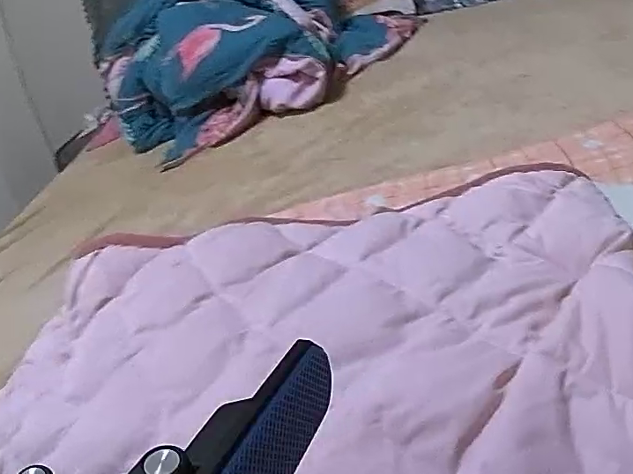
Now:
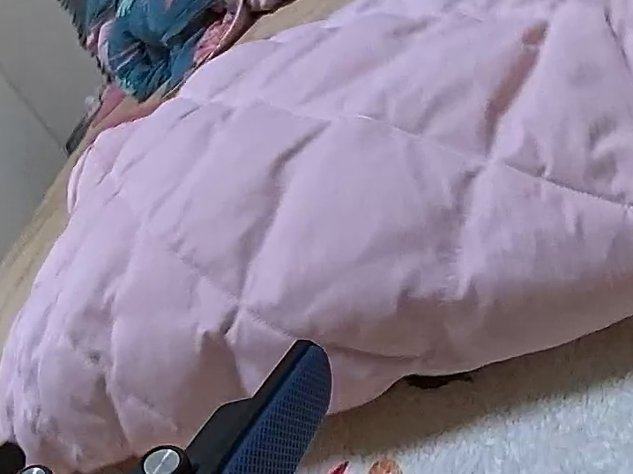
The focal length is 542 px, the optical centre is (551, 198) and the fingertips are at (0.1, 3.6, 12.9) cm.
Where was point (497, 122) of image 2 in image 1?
[463, 453]
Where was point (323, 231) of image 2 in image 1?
out of view
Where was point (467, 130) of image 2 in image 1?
[441, 457]
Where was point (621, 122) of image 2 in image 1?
out of view
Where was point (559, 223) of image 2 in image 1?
out of view
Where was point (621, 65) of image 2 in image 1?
[562, 430]
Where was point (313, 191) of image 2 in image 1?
[320, 470]
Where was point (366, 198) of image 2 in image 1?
out of view
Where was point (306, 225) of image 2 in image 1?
out of view
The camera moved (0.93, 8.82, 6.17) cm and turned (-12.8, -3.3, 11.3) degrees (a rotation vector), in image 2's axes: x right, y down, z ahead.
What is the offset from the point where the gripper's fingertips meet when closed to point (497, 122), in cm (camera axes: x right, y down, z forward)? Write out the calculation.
In image 1: (463, 453)
Lens distortion: too large to triangulate
Depth by eye ~ 16.4 cm
Right of the camera = (x - centre x) * depth / focal length = (497 - 551) * 16.4 / 542 = -1.6 cm
Down from the camera = (y - centre y) * depth / focal length = (122 - 198) * 16.4 / 542 = -2.3 cm
Offset = (right, down, depth) - fingertips = (-1.6, -2.3, 16.4) - (0.1, 3.6, 12.9) = (-1.7, -5.9, 3.5) cm
Between the fingers? no
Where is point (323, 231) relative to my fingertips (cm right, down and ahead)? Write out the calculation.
In image 1: out of view, so can't triangulate
Depth by eye ~ 15.6 cm
Right of the camera ~ -7.0 cm
Down from the camera ~ 1.0 cm
Offset = (right, down, depth) - fingertips = (-7.0, 1.0, 15.6) - (0.1, 3.6, 12.9) = (-7.1, -2.6, 2.7) cm
Between the fingers? no
